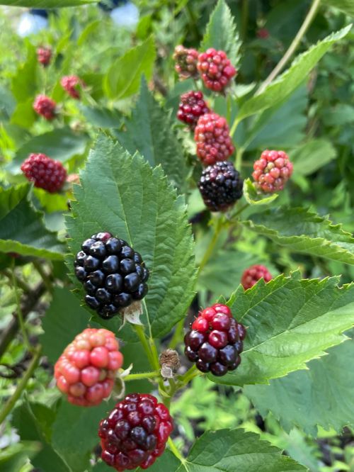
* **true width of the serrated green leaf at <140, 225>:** 4 centimeters
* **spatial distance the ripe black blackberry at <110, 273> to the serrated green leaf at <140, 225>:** 3 centimeters
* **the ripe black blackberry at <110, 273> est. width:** 2 centimeters
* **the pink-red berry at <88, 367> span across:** 2 centimeters
